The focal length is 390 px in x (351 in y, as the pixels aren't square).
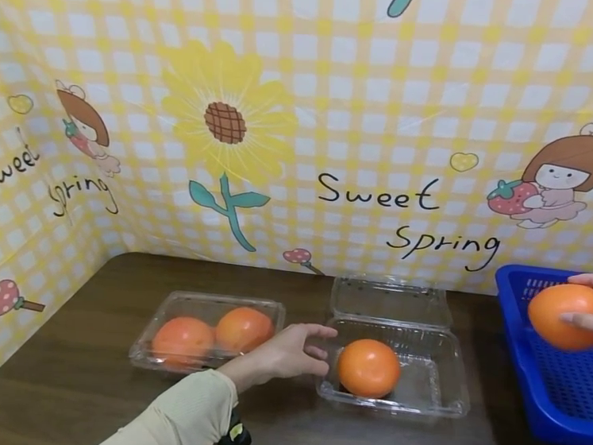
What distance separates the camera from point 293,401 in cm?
47.3

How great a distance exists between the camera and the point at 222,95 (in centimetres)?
47.2

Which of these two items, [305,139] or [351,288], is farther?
[351,288]

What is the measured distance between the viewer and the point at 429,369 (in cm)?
51.0

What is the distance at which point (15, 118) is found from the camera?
56.1 centimetres

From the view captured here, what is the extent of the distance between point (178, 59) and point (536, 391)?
0.55 m

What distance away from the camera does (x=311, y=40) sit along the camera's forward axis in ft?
1.31

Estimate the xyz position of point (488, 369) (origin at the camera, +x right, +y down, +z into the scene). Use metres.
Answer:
(0.268, 0.227, 0.516)

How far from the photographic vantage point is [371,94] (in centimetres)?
42.2

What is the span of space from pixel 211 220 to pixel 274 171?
0.16 metres

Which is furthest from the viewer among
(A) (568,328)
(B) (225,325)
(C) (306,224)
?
(C) (306,224)

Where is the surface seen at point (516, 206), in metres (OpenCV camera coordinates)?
(0.285, -0.023, 0.493)

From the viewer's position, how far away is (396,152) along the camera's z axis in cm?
46.2

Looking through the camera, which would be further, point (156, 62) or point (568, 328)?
point (156, 62)

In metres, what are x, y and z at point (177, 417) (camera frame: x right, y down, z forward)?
(-0.100, 0.182, 0.320)

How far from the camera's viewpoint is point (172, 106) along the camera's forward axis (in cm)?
51.4

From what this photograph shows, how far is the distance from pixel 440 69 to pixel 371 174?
0.491 ft

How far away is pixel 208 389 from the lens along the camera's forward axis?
1.110 feet

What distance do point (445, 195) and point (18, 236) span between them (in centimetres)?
56.2

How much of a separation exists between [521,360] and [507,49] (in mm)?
351

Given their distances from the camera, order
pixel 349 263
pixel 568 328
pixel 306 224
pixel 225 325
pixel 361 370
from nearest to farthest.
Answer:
pixel 568 328 → pixel 361 370 → pixel 225 325 → pixel 306 224 → pixel 349 263

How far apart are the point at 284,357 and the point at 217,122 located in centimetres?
32.1

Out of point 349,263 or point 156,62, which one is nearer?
point 156,62
